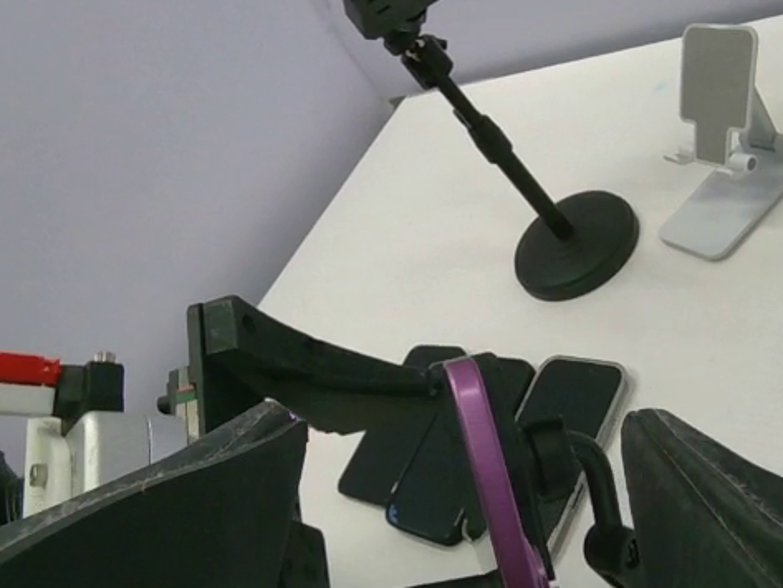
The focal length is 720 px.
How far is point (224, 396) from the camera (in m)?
0.24
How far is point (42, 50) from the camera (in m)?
0.75
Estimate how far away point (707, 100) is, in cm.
49.8
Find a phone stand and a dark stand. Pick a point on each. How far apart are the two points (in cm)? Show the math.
Phone stand: pixel (739, 121), depth ≈ 48.3 cm
Dark stand: pixel (583, 232), depth ≈ 59.4 cm
Difference in the image plane ≈ 10.8 cm
Depth difference = 59.4 - 48.3 = 11.1 cm
Distance = sqrt(difference in the image plane^2 + depth difference^2) = sqrt(10.8^2 + 11.1^2) = 15.5 cm
